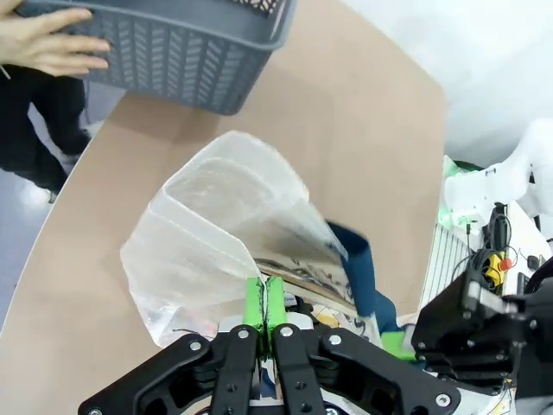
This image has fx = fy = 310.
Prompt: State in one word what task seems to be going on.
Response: Bagging

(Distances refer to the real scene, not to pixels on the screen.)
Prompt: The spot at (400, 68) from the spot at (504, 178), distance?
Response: Approx. 39 cm

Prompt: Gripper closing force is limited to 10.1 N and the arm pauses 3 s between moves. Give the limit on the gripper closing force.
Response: 10.1 N

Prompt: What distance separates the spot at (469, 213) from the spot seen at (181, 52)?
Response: Approx. 85 cm

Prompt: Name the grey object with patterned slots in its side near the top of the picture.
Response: It is a plastic basket.

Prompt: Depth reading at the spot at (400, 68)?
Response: Approx. 65 cm

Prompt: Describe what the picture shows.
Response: A black robotic gripper with green tips is at an open whitish bag on a tan table, while a person's hand touches a grey plastic basket and another robot arm sits at the right.

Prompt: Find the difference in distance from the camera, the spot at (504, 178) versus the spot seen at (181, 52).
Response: Approx. 39 cm

